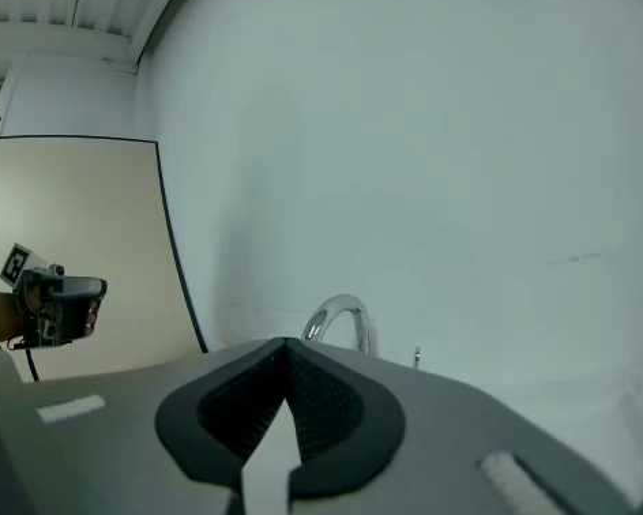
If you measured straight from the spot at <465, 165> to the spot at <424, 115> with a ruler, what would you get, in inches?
3.9 inches
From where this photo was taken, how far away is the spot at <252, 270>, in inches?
21.1 inches
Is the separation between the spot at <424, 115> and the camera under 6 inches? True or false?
false
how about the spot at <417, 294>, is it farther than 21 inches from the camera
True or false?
false
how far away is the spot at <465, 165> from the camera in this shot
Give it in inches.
10.1 inches
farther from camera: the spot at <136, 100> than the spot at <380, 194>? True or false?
true
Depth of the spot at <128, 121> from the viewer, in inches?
35.2 inches
